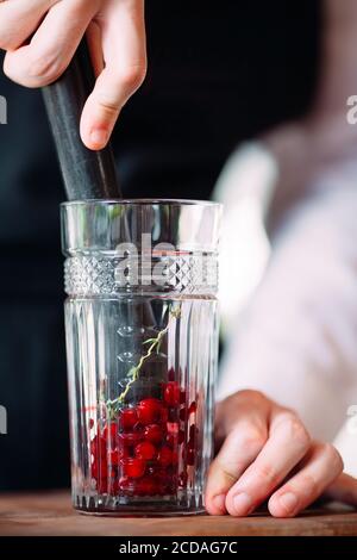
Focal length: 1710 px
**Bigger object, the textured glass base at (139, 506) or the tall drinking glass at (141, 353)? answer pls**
the tall drinking glass

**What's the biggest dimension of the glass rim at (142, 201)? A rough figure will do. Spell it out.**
eight centimetres

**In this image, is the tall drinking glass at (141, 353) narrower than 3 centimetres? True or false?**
false

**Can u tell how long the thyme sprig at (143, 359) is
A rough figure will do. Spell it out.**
six centimetres

